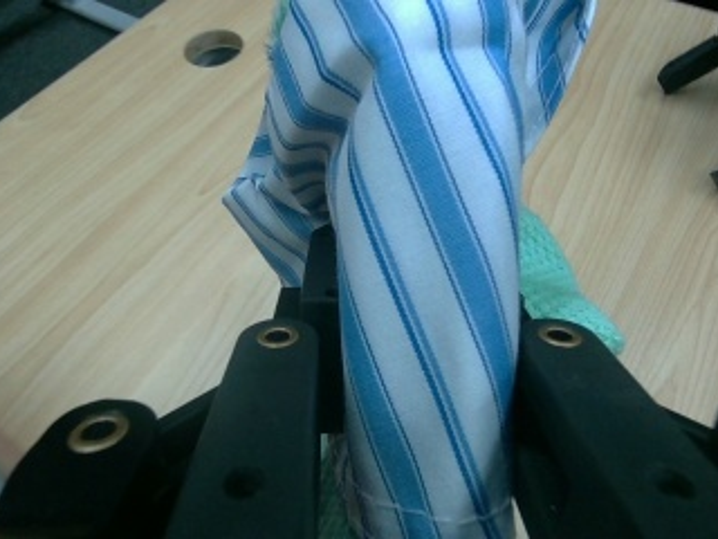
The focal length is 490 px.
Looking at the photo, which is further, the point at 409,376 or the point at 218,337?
the point at 218,337

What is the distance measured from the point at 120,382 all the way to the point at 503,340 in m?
0.248

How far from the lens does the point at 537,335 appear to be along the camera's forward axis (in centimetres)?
7.8

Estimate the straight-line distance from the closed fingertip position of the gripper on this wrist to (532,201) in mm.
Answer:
233

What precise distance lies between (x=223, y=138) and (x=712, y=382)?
337 mm

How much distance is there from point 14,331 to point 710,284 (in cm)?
40.3

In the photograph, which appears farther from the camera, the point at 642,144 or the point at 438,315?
the point at 642,144

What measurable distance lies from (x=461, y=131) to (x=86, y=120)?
1.257ft

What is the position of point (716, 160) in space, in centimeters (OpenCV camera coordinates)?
(24.3, -7.4, 32.9)

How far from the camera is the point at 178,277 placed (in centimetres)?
29.3

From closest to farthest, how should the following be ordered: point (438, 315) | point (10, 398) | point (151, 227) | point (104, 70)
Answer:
point (438, 315)
point (10, 398)
point (151, 227)
point (104, 70)

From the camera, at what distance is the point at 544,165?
1.085 feet

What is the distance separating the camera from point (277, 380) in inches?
2.65

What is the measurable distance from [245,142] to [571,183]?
226 millimetres

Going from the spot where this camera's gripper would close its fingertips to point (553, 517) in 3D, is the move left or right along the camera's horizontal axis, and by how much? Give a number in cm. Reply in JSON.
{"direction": "right", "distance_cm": 1.7}

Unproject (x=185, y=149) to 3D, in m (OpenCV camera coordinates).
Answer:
(-0.124, -0.086, 0.347)

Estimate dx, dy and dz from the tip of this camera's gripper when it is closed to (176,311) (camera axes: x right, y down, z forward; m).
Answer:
(-0.115, 0.017, 0.168)

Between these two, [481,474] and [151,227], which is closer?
[481,474]

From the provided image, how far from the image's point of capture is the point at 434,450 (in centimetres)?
6.9

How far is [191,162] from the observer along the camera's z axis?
13.39 inches

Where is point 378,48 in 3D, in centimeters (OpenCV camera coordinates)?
(0.3, -3.1, 6.8)

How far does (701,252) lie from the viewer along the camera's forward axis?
0.959 ft

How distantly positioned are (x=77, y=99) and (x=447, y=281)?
1.345 feet

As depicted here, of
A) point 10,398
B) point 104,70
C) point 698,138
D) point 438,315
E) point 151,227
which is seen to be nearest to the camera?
point 438,315

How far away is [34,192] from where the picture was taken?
0.331 meters

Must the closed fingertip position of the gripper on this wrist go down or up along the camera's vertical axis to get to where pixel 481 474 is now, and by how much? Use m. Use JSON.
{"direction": "down", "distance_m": 0.022}

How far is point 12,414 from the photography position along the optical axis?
25.3 centimetres
